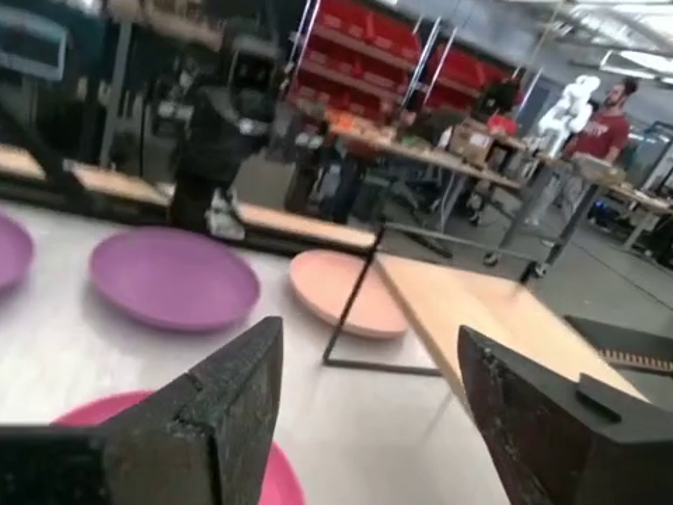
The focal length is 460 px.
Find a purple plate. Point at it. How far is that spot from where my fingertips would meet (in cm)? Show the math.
Where the fingertips would meet: pixel (364, 332), depth ≈ 10.9 cm
Purple plate: pixel (173, 278), depth ≈ 53.3 cm
Ahead = object depth - fingertip depth = 53.3 - 10.9 = 42.4 cm
Right of the fingertips ≈ -18.3 cm
Down from the fingertips ≈ 0.9 cm
Straight-line distance = √(ahead² + right² + down²) = √(42.4² + (-18.3)² + 0.9²) = 46.2 cm
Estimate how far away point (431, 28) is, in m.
4.090
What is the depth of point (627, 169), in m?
5.131
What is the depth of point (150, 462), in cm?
4.4
